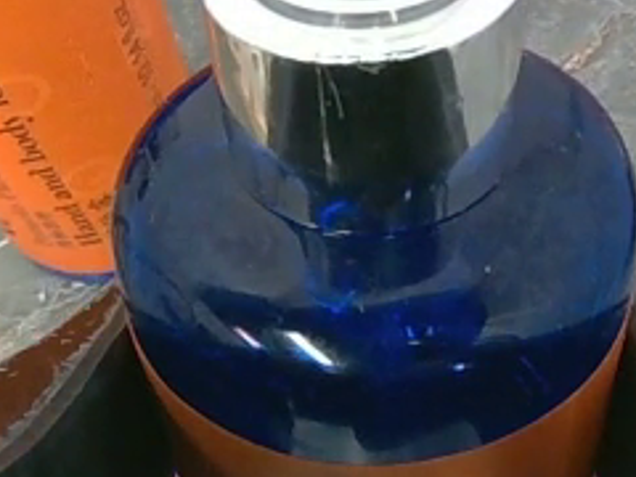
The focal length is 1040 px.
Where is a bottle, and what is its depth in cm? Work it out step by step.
Position in the image: (380, 215)
Edges: (137, 335), (626, 160)
Apparent size = sqrt((626 - 137)^2 + (335 - 160)^2) = 519 px
Actual size: about 5.1 cm
Distance = focal length * actual size / apparent size = 1040 * 5.1 / 519 = 10.2 cm
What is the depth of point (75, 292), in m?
0.256
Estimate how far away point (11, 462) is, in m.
0.078
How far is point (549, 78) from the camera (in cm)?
10.9
